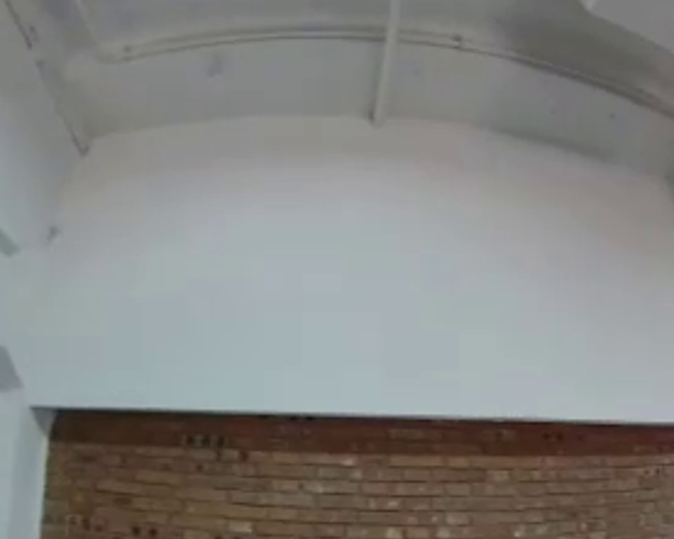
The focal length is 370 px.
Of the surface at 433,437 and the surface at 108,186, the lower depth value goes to the surface at 433,437.
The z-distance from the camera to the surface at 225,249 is 1.64 m.
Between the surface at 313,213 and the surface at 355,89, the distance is 0.80 m.
